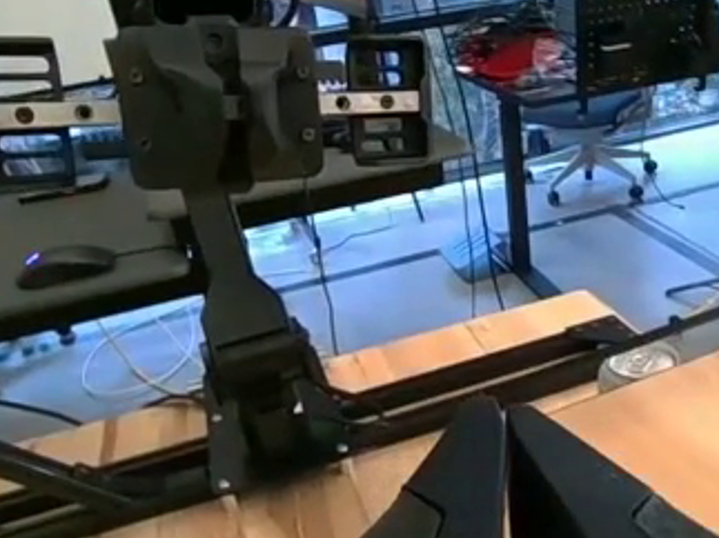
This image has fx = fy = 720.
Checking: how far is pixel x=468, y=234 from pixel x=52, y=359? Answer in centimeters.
around 174.5 cm
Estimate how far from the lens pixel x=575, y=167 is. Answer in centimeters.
around 346.3 cm
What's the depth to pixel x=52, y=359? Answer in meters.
around 2.848 m
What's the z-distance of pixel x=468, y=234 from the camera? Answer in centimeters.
around 321.3 cm
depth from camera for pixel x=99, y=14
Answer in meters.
around 3.107 m
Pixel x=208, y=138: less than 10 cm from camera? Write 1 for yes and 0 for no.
0
